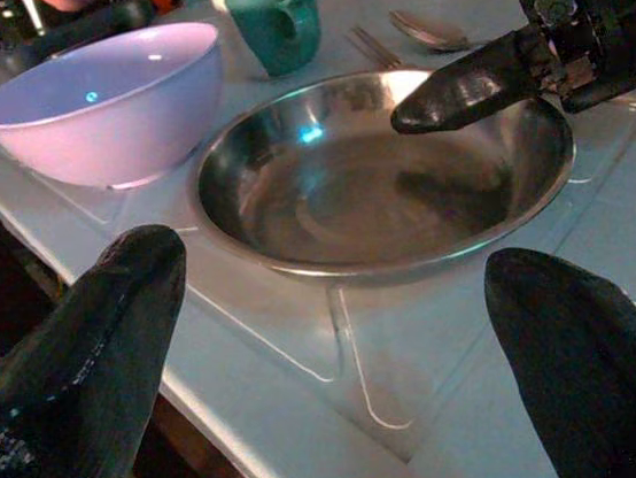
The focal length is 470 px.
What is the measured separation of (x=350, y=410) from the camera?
0.138m

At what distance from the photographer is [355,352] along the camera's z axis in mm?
154

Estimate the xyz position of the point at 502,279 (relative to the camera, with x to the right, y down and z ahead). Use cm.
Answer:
(3.6, 0.8, 9.4)

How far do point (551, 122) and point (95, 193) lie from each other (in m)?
0.244

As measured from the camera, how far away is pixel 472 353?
0.473 ft

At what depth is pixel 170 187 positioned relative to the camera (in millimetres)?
261

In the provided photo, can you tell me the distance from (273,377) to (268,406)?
0.010 metres

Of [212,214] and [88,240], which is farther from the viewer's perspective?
[88,240]

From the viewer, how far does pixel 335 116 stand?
0.840ft

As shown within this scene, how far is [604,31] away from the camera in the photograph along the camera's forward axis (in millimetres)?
171

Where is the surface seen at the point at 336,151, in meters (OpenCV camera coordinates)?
(0.010, -0.047, 0.250)

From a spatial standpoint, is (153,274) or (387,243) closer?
(153,274)

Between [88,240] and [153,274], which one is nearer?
[153,274]

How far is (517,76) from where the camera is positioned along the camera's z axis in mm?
191

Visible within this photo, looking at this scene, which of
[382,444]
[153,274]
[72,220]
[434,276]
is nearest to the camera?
[153,274]

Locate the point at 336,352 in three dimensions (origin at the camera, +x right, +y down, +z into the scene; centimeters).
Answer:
(0.6, 3.7, 15.5)

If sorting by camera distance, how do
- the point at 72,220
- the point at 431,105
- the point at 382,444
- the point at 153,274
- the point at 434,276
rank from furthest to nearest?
1. the point at 72,220
2. the point at 431,105
3. the point at 434,276
4. the point at 382,444
5. the point at 153,274

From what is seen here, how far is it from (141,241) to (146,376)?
0.024 metres

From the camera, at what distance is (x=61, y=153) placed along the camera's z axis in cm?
22.6

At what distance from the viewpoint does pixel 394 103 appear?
0.840 feet

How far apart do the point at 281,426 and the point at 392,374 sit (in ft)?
0.121

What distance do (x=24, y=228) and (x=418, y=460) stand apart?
256mm

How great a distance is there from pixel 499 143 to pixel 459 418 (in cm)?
13.7
